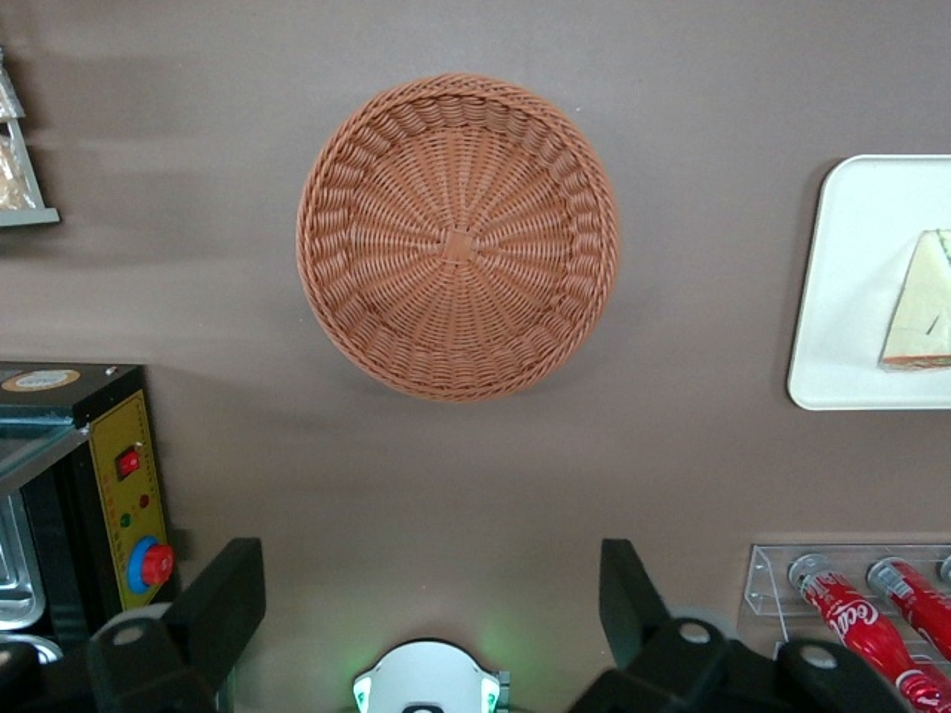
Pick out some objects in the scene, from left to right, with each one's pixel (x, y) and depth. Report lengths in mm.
black yellow toaster oven: [83, 525]; 518 mm
round wicker basket: [458, 238]; 561 mm
red soda bottle: [861, 627]; 585 mm
white rectangular tray: [872, 211]; 572 mm
red soda bottle: [926, 609]; 636 mm

